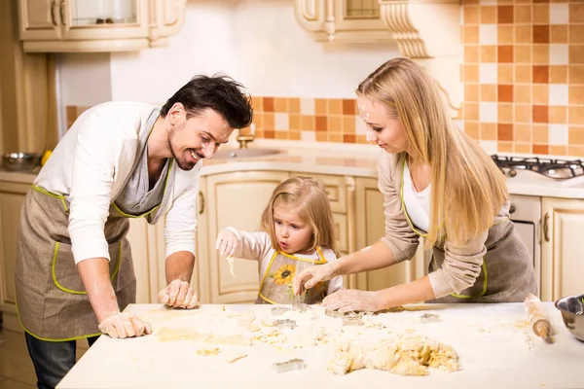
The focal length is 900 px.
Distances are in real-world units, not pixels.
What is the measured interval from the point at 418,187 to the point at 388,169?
104 millimetres

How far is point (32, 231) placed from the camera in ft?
8.96

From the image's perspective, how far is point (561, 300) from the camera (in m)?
2.16

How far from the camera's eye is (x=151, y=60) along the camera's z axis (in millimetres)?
4707

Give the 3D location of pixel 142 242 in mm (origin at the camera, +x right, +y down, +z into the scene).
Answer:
(-689, 222, 4168)

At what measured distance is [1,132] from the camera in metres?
4.68

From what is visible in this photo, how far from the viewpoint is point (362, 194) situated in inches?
164

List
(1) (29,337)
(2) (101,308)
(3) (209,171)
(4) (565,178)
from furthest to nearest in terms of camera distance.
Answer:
(3) (209,171)
(4) (565,178)
(1) (29,337)
(2) (101,308)

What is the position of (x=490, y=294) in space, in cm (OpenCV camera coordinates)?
(57, 29, 262)

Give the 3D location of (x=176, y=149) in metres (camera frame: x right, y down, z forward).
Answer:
(-0.31, -0.12, 2.42)

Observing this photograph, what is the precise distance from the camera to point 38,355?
8.89 ft

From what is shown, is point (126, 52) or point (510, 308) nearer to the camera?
point (510, 308)

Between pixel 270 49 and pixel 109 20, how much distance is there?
1.08 m

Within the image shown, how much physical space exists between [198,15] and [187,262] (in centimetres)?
262

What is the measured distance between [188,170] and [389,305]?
70 centimetres

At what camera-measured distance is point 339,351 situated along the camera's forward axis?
195 centimetres

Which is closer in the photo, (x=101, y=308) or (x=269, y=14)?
(x=101, y=308)

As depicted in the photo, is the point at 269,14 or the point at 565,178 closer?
the point at 565,178

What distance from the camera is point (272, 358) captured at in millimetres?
1991

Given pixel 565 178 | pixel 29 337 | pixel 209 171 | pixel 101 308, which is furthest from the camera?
pixel 209 171

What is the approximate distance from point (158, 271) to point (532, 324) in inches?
96.4

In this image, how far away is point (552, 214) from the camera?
3.62m

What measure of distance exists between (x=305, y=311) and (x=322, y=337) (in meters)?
0.23
